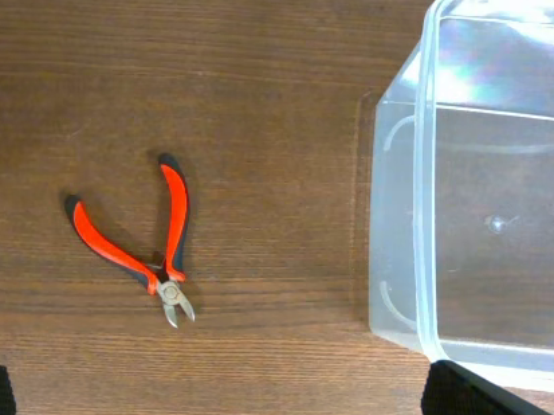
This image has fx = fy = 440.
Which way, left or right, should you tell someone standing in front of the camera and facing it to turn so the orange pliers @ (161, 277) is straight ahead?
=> Right
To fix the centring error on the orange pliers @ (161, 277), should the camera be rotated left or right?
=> Left
